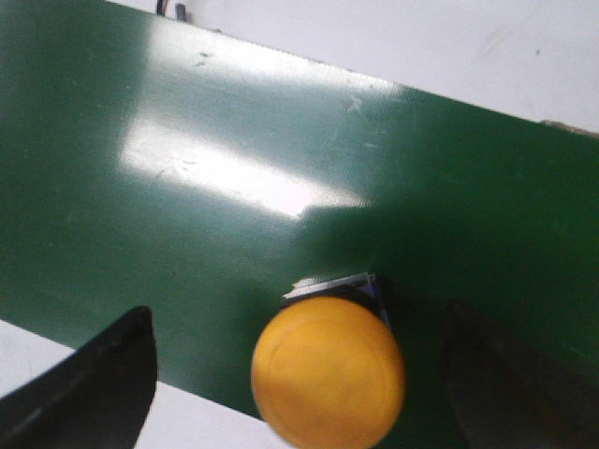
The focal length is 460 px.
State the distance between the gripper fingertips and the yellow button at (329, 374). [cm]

1.0 cm

